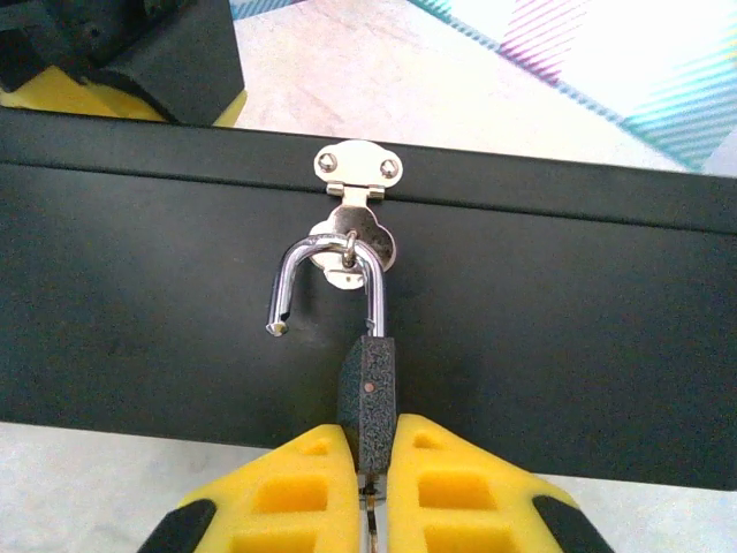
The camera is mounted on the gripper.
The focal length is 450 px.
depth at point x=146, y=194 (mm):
129
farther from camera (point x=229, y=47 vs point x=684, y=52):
point x=684, y=52
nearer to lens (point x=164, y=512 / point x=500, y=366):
point x=500, y=366
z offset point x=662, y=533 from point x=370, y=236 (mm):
119
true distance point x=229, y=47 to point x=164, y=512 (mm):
225
